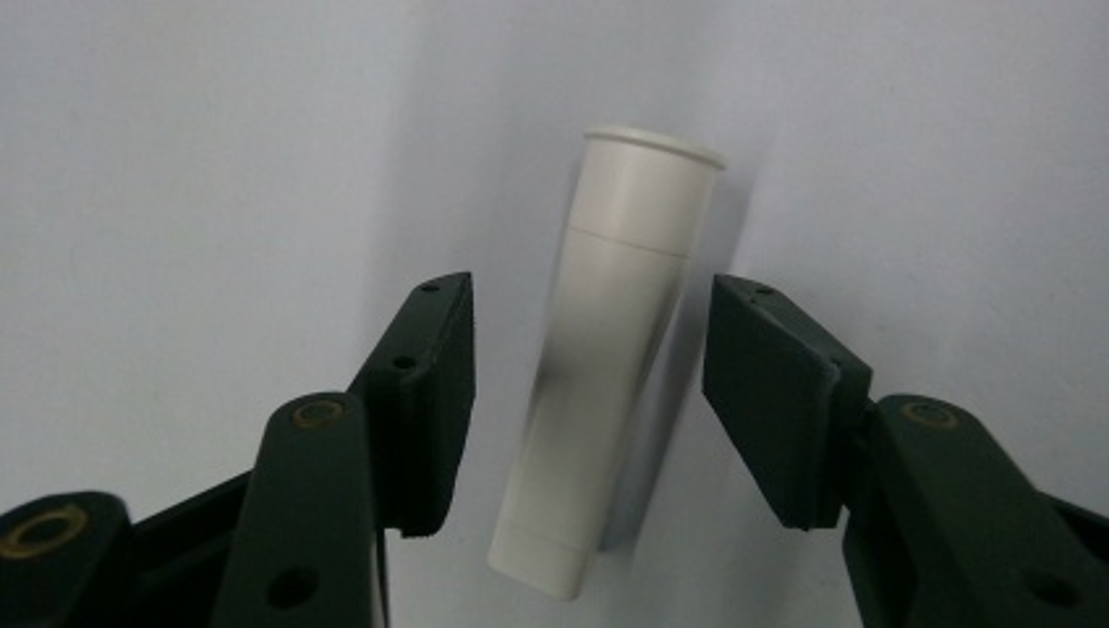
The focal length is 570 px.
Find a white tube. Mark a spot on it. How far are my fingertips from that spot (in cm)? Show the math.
Where the fingertips would meet: at (602, 351), depth: about 11.4 cm
White tube: at (649, 174), depth: about 9.7 cm
Forward = object depth - fingertip depth = 9.7 - 11.4 = -1.7 cm
Right of the fingertips: about 0.7 cm
Down from the fingertips: about -3.1 cm
Total distance = sqrt(forward^2 + right^2 + down^2) = sqrt((-1.7)^2 + 0.7^2 + (-3.1)^2) = 3.6 cm
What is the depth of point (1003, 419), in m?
0.107
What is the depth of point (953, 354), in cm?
10.9
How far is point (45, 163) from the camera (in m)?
0.175
